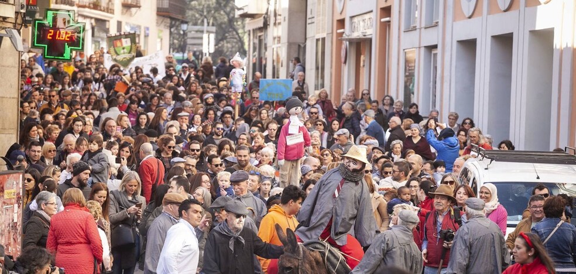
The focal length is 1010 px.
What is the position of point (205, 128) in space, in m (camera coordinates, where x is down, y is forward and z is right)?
(-0.17, 20.17, -1.66)

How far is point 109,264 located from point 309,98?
14.6m

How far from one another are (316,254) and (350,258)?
53 centimetres

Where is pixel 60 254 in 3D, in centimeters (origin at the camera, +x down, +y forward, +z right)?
(123, 1047, -237)

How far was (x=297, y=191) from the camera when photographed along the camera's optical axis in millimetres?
10531

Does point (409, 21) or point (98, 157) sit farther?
point (409, 21)

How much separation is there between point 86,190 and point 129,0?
50.0 metres

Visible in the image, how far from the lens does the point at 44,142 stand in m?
17.7

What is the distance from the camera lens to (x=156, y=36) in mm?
71562

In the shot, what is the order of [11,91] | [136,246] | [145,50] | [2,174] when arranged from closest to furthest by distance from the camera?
[2,174] < [136,246] < [11,91] < [145,50]

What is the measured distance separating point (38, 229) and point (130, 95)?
49.0 feet

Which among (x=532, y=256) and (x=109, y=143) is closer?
(x=532, y=256)

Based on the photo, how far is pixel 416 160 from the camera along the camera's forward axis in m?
15.7

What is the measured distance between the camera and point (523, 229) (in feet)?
36.6

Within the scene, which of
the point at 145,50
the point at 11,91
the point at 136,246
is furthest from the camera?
the point at 145,50

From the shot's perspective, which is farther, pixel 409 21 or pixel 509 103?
pixel 409 21

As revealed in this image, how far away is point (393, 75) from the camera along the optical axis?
31.2 m

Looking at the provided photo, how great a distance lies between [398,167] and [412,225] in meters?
4.88

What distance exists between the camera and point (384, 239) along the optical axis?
920 cm

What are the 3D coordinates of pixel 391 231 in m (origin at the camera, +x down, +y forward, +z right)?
(0.88, 9.32, 0.96)

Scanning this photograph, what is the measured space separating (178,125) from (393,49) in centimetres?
1302

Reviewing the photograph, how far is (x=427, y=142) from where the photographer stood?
19062 mm

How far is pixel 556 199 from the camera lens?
10633 mm
